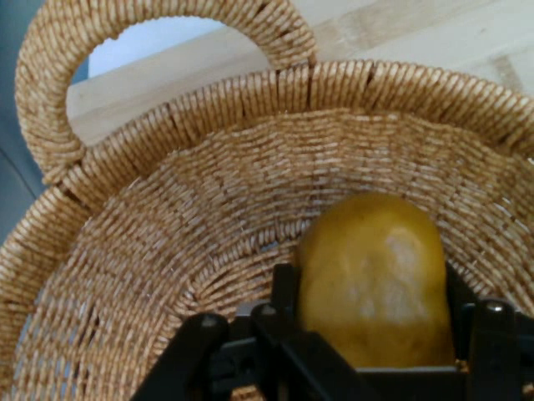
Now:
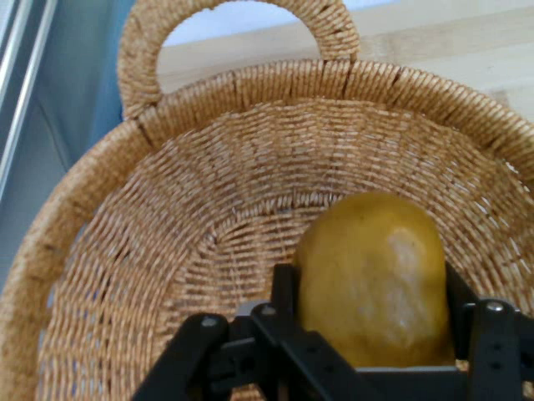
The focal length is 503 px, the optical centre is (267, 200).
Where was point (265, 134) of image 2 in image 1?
[228, 163]
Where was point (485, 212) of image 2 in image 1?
[509, 215]
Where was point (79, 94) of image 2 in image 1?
hidden
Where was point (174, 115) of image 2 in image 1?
[107, 170]
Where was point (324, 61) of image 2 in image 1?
[277, 71]
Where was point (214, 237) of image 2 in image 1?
[191, 294]
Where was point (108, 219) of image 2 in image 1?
[57, 304]
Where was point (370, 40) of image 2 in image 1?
[337, 22]
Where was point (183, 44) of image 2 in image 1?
[120, 67]
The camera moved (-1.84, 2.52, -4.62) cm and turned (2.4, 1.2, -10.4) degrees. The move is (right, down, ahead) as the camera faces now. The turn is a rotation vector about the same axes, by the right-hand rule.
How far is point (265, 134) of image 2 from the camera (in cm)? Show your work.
Same point in image 1: (228, 163)
Lens distortion: small
Corrected for the turn = (228, 163) rotated by (-2.4, -1.2, 10.4) degrees = (223, 177)
Shift in y = 177 − 134 = 43 px
Pixels from centre = 177 − 200 = -23 px
Depth = (focal length × move down − pixels from centre × move ahead) ÷ shift = (503 × 2.52 − (-23) × (-4.62)) ÷ 43 = (1267.56 − 106.26) ÷ 43 = 1161.3 ÷ 43 = 27.0 cm
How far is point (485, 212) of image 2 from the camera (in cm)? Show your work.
Same point in image 1: (509, 215)
Lens distortion: small
Corrected for the turn = (509, 215) rotated by (-2.4, -1.2, 10.4) degrees = (489, 278)
Shift in y = 278 − 212 = 66 px
Pixels from centre = 278 − 200 = 78 px
Depth = (focal length × move down − pixels from centre × move ahead) ÷ shift = (503 × 2.52 − 78 × (-4.62)) ÷ 66 = (1267.56 − (-360.36)) ÷ 66 = 1627.92 ÷ 66 = 24.7 cm
